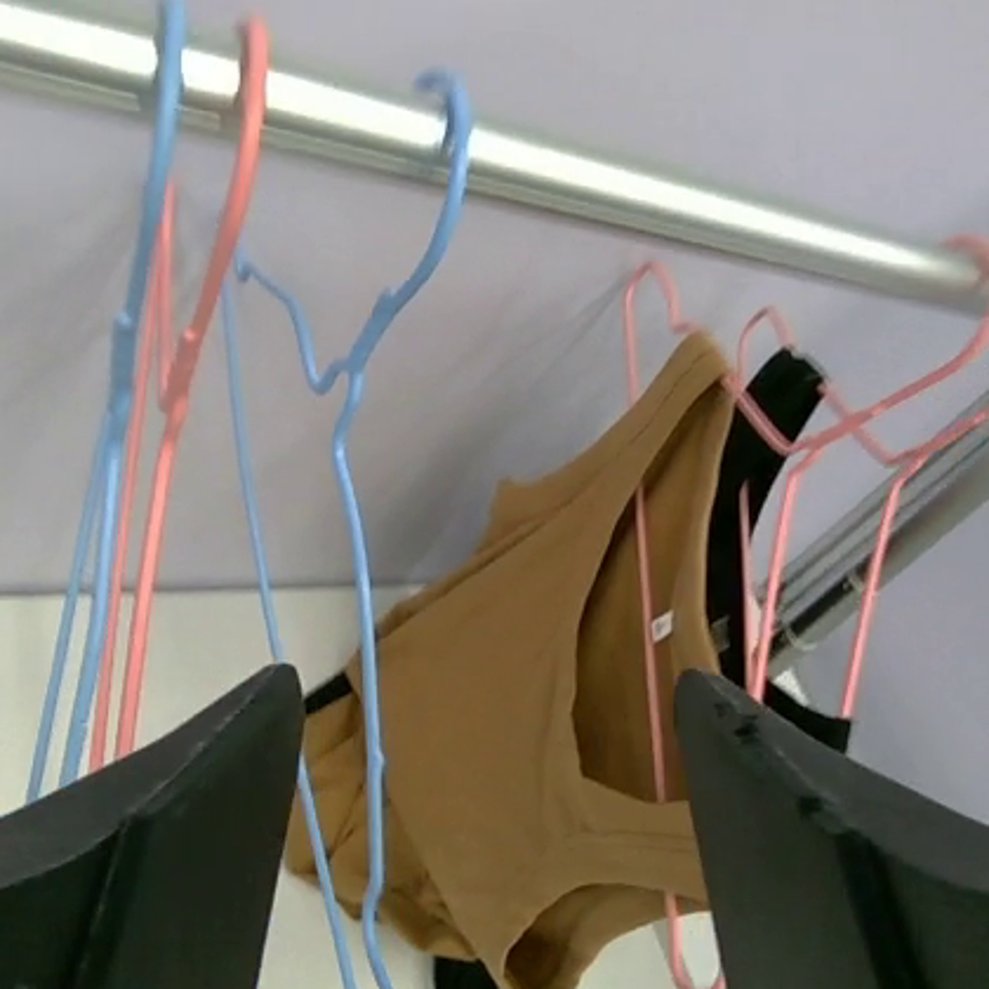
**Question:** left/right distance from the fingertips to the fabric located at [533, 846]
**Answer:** 1.5 cm right

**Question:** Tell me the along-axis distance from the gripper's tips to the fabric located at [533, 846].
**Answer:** About 12.1 cm

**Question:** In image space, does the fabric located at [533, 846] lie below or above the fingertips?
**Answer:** Below

